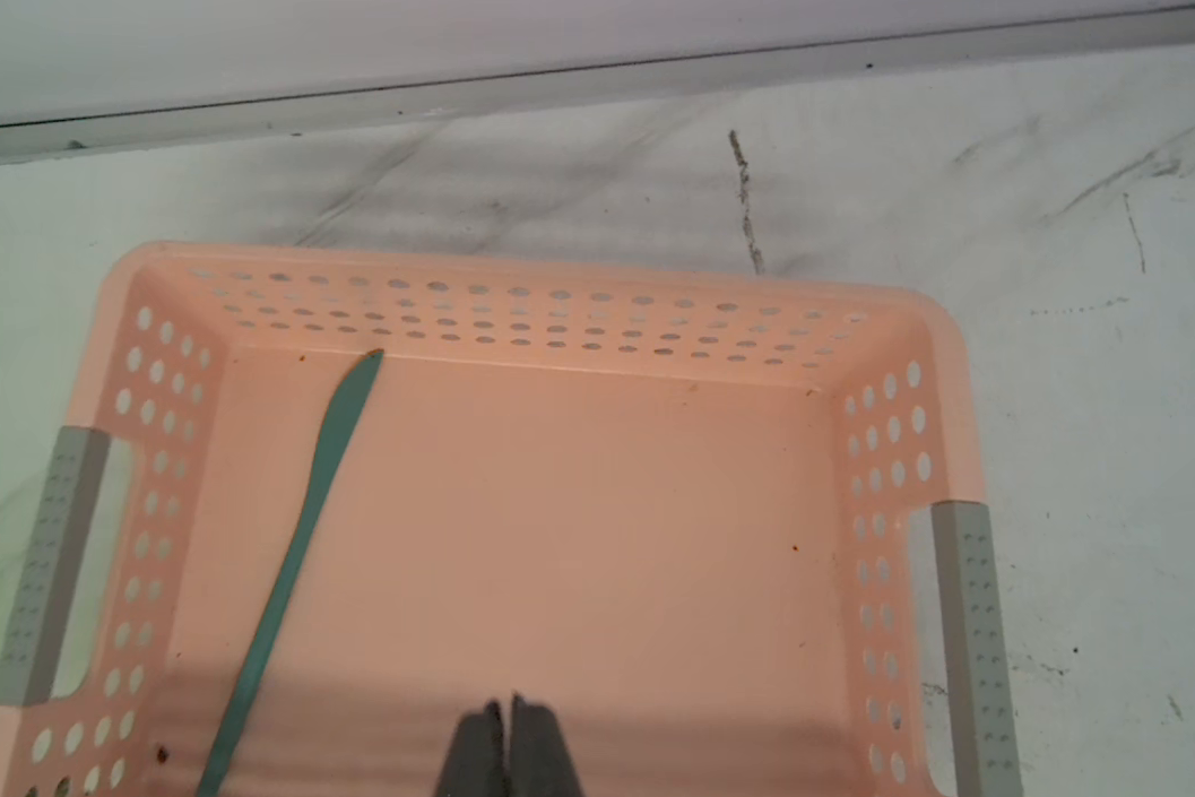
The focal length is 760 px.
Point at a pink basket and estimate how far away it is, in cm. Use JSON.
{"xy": [641, 473], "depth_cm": 31.9}
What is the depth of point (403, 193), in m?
0.370
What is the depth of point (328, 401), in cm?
33.4
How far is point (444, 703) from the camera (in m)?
0.293
